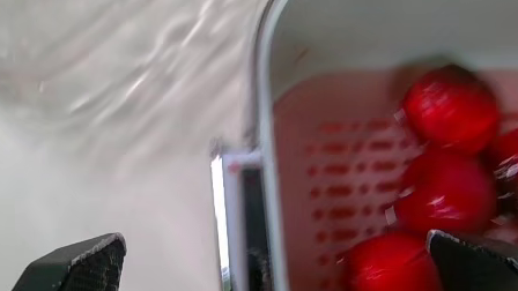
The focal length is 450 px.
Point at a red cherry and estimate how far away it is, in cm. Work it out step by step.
Position in the image: (451, 109)
Opposite edges: (417, 81), (490, 139)
Span in the image = √((490 − 417)² + (139 − 81)²) = 93 px
Real span ≈ 3.0 cm
Distance = focal length × real span ÷ span in the image = 450 × 3.0 ÷ 93 = 14.5 cm
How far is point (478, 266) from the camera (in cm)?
8.2
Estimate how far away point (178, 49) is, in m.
0.17
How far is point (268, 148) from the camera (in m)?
0.09
